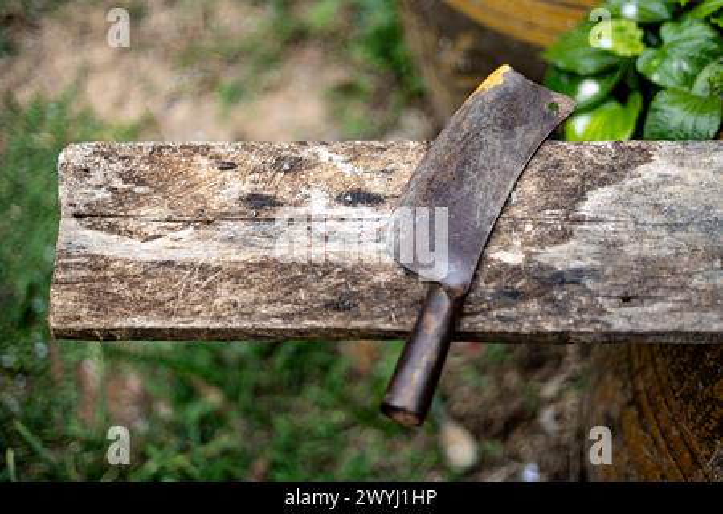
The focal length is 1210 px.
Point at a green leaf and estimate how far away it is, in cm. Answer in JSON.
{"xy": [606, 121], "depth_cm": 126.0}
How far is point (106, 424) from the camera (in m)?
1.676
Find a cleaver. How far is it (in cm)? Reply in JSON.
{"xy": [461, 217], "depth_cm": 103.0}
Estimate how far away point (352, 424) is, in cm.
168.8
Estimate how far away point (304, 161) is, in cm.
108.2
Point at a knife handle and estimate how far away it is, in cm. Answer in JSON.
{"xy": [421, 358], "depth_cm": 97.8}
